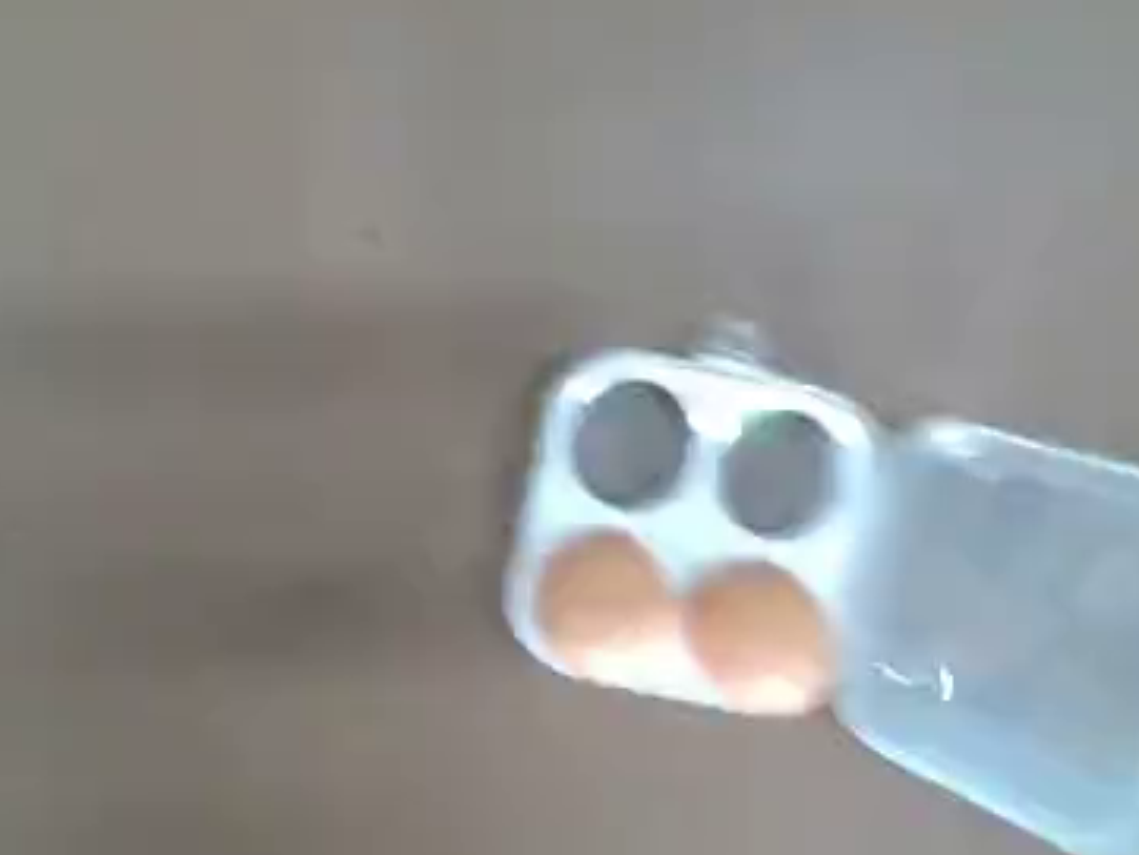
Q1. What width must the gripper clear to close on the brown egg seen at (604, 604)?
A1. around 4.0 centimeters

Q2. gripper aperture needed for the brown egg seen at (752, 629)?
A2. around 3.9 centimeters

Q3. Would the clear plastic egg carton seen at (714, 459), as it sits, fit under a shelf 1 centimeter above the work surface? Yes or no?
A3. no

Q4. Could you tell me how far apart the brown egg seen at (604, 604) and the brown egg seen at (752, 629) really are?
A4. around 4.5 centimeters

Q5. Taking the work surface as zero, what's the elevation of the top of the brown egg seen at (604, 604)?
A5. around 4.4 centimeters

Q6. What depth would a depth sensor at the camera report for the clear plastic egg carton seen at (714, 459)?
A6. around 37.5 centimeters

